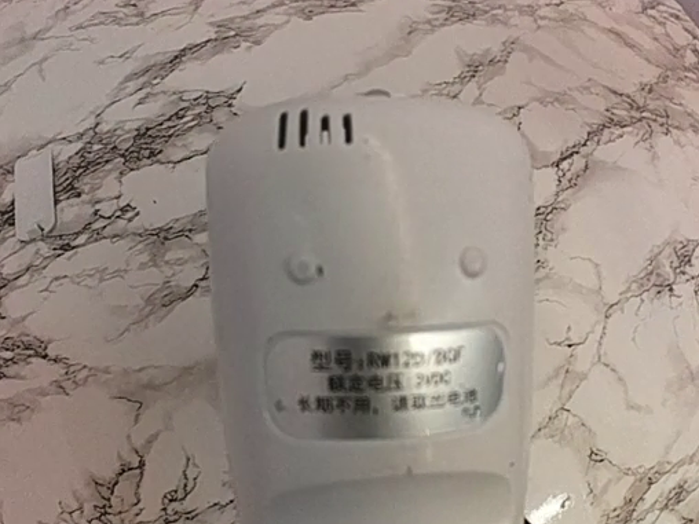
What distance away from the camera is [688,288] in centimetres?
28.0

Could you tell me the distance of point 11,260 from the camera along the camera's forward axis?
222 mm

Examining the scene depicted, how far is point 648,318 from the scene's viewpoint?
265mm

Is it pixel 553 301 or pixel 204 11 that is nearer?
pixel 553 301

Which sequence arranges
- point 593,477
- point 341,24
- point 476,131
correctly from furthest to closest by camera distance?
1. point 341,24
2. point 593,477
3. point 476,131

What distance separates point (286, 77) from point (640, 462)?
33.5 cm

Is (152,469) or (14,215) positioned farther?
(14,215)

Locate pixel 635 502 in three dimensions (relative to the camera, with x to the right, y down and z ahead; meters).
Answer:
(0.172, 0.145, 0.217)

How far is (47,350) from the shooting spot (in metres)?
0.208

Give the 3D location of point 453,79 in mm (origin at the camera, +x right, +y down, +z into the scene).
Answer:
(73, -133, 313)

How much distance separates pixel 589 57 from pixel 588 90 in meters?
0.051

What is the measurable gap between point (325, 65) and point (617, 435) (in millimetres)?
304

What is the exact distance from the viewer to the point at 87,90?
0.884 feet

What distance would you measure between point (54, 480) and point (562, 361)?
11.22 inches

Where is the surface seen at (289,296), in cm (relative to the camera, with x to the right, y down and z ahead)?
(-0.6, 0.4, 4.9)

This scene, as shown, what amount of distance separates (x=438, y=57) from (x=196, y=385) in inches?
10.85

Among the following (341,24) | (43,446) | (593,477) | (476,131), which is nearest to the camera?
(476,131)

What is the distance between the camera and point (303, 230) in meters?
0.049

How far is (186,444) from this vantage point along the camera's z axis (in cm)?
20.3

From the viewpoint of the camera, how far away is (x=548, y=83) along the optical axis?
1.083 ft

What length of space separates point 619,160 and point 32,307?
1.341 feet

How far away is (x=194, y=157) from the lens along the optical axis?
260mm

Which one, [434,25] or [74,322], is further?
[434,25]
